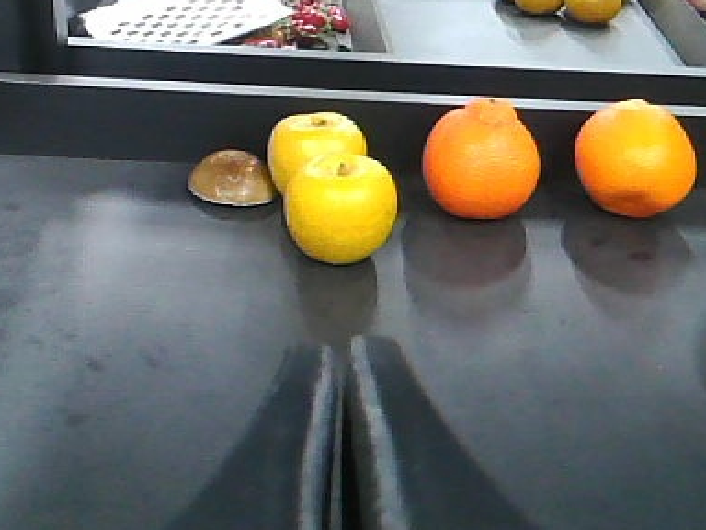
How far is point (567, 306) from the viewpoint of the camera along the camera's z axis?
651 millimetres

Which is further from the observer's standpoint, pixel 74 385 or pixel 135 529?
pixel 74 385

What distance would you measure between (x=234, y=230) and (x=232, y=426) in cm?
22.4

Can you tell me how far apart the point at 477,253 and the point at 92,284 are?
0.287m

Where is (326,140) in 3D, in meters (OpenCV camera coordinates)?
(-0.021, -0.099, 0.718)

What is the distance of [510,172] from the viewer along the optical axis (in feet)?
2.343

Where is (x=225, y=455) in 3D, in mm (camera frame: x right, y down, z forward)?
(-68, 102, 501)

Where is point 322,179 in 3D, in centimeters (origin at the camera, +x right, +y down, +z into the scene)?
(-2.1, -6.2, 65.5)

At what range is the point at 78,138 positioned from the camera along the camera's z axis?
80.5 cm

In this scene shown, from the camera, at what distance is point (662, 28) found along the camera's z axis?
1.248 metres

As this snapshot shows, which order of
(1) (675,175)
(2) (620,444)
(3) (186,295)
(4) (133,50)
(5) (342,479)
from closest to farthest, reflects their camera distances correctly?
(5) (342,479) → (2) (620,444) → (3) (186,295) → (1) (675,175) → (4) (133,50)

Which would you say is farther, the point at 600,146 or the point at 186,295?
the point at 600,146

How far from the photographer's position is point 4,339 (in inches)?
22.59

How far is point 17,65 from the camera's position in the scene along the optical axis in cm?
81.2

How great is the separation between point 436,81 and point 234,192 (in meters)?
0.250

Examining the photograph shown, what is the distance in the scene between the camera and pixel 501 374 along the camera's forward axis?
57.9 cm

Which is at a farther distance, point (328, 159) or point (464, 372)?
point (328, 159)

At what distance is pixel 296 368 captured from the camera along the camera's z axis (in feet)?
0.346

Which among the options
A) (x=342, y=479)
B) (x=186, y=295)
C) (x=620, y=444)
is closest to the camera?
(x=342, y=479)

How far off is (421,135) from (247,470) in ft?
2.386

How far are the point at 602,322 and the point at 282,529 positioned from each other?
1.922 ft

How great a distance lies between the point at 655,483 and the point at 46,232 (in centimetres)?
45.8

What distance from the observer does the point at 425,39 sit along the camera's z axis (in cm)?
116.3
